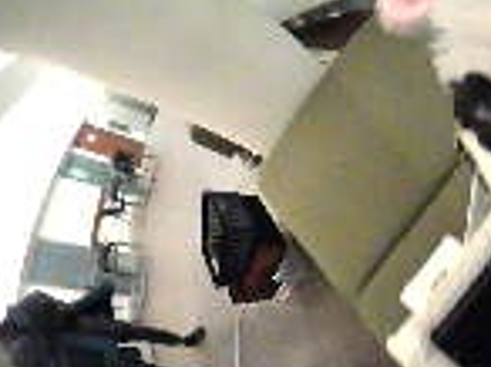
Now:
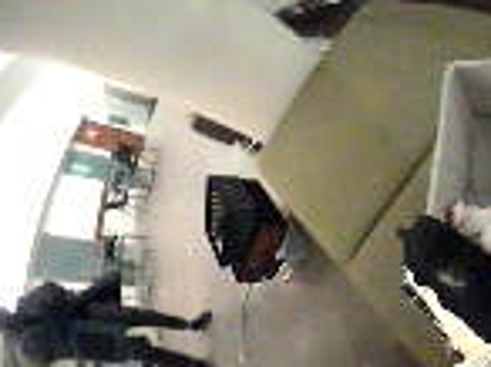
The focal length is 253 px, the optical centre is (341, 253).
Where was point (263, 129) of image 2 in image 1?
[264, 142]
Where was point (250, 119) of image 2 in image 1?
[251, 131]
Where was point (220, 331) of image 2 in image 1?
[214, 354]
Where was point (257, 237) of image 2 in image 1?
[254, 256]
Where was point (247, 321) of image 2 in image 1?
[242, 345]
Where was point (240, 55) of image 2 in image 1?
[240, 64]
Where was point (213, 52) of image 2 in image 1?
[212, 60]
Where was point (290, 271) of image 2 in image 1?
[288, 293]
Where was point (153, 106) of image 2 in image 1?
[153, 113]
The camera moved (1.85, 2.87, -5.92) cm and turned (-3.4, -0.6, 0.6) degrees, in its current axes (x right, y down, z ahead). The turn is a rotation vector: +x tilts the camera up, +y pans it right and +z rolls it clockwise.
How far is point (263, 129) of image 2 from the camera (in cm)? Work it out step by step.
Same point in image 1: (264, 142)
Lens distortion: too large to triangulate
Depth ≈ 106.0 cm
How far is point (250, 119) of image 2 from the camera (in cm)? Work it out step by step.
Same point in image 1: (251, 131)
Lens distortion: too large to triangulate
Depth ≈ 98.6 cm
